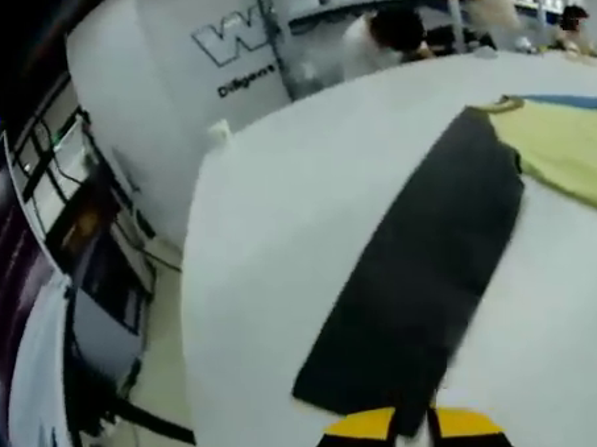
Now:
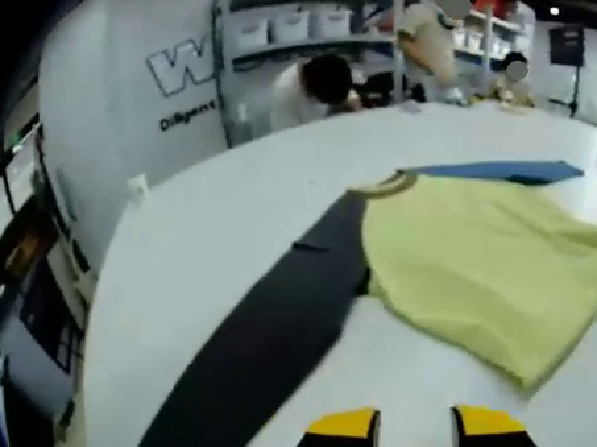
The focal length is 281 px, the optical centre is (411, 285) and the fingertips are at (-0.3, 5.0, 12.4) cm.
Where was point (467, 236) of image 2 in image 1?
[584, 144]
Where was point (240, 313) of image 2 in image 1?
[396, 210]
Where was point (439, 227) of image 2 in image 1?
[559, 136]
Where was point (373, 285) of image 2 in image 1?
[525, 166]
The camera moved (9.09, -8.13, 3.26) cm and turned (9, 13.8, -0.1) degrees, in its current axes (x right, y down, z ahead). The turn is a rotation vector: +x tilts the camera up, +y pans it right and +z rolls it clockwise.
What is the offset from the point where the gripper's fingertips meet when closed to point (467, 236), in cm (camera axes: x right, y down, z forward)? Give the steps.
In image 1: (584, 144)
Lens distortion: too large to triangulate
Depth: about 34.0 cm
Right of the camera = (x - centre x) * depth / focal length = (467 - 411) * 34.0 / 281 = 6.8 cm
Down from the camera = (y - centre y) * depth / focal length = (236 - 285) * 34.0 / 281 = -5.9 cm
Offset = (right, down, depth) - fingertips = (6.8, -5.9, 34.0) - (-0.3, 5.0, 12.4) = (7.1, -10.9, 21.6) cm
Would closing now pinch that exact spot? no
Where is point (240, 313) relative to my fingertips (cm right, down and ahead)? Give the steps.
In image 1: (396, 210)
Lens distortion: too large to triangulate
Depth: about 24.4 cm
Right of the camera: about -17.2 cm
Down from the camera: about 2.8 cm
Offset = (right, down, depth) - fingertips = (-17.2, 2.8, 24.4) - (-0.3, 5.0, 12.4) = (-16.9, -2.2, 12.0) cm
Would closing now pinch that exact spot? no
